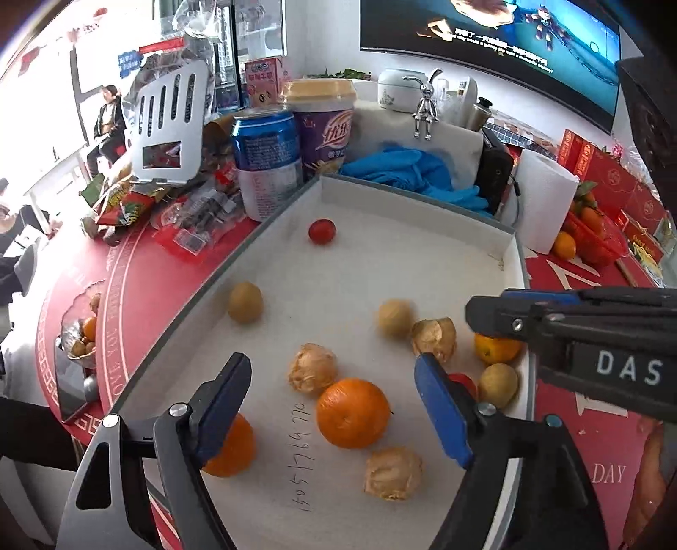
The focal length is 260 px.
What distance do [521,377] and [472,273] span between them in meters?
0.108

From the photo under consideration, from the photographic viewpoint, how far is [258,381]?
0.146m

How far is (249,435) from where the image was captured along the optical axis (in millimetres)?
110

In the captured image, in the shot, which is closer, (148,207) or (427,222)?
(427,222)

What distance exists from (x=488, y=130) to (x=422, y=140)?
16.9 cm

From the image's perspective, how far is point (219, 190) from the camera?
0.254 m

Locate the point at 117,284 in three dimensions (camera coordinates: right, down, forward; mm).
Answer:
(-223, -5, 203)

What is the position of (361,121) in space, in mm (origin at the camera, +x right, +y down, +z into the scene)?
(34, -190, 250)

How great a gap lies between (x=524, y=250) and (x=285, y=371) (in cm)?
27.4

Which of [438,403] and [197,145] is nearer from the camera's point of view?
[438,403]

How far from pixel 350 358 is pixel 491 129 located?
158.6 cm

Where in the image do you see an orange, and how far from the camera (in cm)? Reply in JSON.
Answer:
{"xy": [353, 413], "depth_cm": 10.6}

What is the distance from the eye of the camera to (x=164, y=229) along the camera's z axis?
0.705 ft

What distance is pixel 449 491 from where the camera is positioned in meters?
0.099

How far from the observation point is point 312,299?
0.611 feet

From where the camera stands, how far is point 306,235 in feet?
0.765

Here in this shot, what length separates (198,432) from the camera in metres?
0.060

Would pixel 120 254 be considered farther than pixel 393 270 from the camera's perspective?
Yes
